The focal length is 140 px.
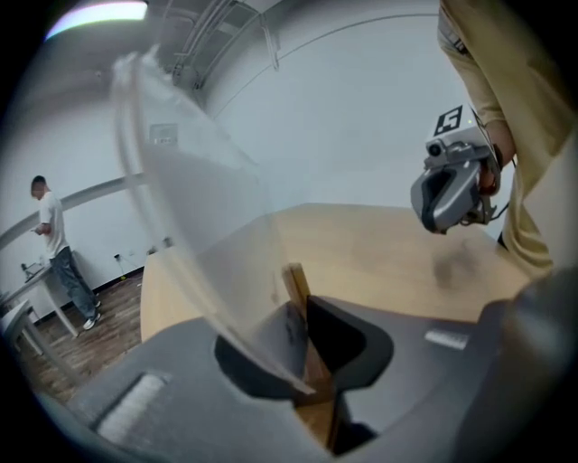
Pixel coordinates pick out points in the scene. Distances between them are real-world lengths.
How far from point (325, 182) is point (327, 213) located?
0.361m

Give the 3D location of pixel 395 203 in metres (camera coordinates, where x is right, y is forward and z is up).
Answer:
(0.570, 0.674, 0.148)

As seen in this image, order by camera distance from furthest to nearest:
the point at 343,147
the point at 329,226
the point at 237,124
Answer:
the point at 237,124 > the point at 343,147 > the point at 329,226

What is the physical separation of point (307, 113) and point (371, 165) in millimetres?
589

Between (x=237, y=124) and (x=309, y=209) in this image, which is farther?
(x=237, y=124)

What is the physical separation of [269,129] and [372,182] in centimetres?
95.8

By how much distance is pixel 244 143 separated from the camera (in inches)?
49.97

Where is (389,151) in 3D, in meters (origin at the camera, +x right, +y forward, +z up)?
(0.516, 0.601, 0.430)

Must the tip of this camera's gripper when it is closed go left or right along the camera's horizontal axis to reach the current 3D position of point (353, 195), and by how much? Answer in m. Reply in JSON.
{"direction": "right", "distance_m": 0.358}

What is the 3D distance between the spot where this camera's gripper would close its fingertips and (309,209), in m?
0.703

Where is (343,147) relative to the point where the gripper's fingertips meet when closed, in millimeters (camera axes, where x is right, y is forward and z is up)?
(290, 638, 562)

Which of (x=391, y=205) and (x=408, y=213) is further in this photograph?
(x=391, y=205)

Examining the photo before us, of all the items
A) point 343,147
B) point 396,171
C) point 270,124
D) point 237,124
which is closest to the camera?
point 396,171

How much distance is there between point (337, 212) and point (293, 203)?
0.528 m

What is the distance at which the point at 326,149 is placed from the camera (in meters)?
0.816

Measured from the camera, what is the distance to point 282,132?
0.970 meters

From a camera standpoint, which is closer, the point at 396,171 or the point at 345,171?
the point at 396,171

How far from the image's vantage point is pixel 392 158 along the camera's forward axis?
0.605 m

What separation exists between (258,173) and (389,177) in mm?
1114

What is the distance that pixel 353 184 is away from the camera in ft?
2.585

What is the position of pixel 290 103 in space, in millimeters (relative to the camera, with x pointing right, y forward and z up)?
(-41, 837, 983)

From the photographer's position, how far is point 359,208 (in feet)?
2.374

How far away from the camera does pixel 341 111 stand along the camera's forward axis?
66.7 centimetres

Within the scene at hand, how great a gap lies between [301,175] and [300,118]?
0.442 m

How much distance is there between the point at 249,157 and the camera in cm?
128.4

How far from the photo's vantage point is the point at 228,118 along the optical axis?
1.310 m
